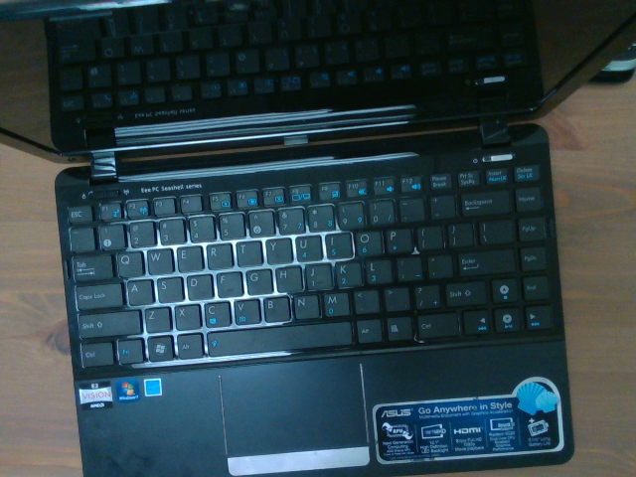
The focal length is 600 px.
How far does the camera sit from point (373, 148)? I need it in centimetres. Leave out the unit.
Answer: 37.2
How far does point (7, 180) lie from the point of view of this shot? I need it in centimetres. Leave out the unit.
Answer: 39.9
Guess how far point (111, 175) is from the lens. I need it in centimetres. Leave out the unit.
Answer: 37.5
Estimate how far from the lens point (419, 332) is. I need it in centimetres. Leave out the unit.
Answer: 36.3
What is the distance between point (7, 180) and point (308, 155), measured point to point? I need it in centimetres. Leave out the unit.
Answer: 20.0
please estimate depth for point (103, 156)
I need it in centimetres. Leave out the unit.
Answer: 37.5
